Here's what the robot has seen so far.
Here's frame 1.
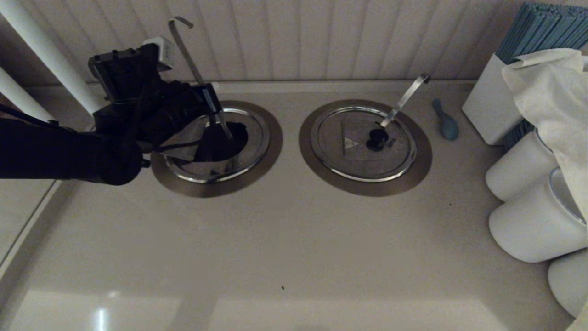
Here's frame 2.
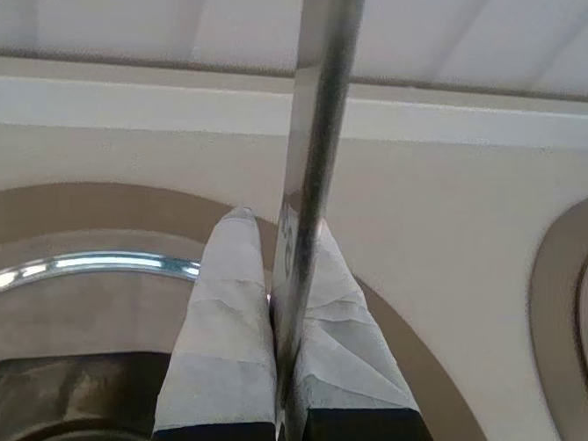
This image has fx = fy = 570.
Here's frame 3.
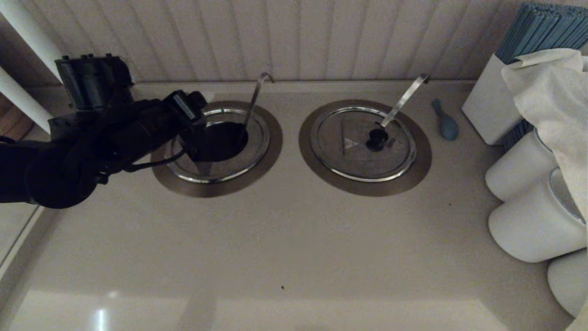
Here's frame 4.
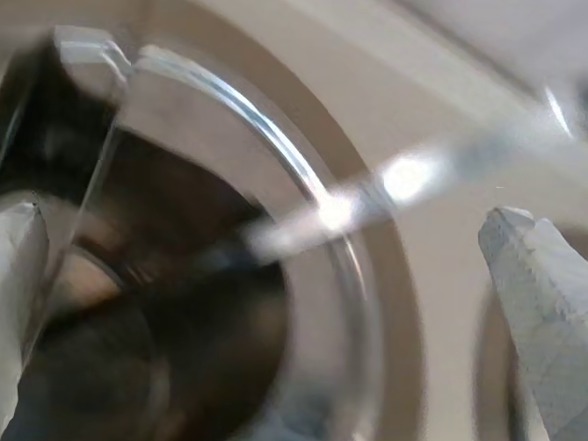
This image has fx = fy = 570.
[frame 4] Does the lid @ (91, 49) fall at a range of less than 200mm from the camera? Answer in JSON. {"result": false}
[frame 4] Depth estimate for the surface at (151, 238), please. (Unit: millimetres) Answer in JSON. {"result_mm": 249}
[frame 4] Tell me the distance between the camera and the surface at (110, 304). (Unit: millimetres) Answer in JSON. {"result_mm": 229}
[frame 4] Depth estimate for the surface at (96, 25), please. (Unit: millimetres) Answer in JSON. {"result_mm": 262}
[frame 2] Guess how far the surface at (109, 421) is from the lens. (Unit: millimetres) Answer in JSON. {"result_mm": 217}
